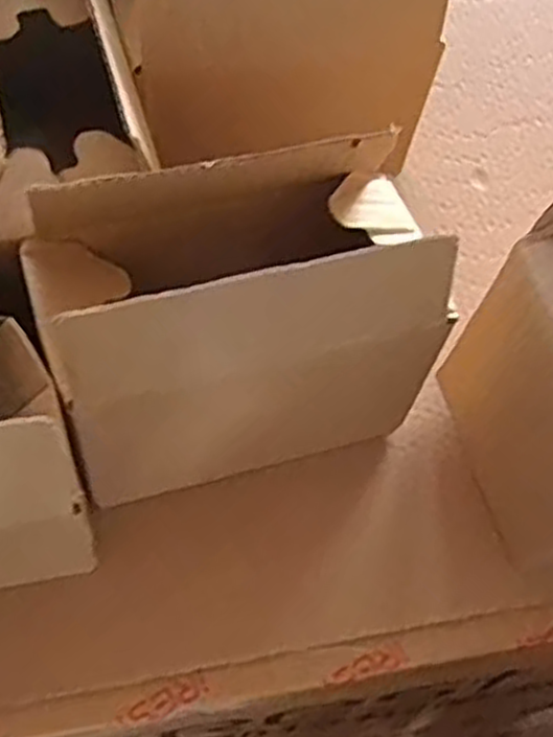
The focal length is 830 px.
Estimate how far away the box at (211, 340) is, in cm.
44.2
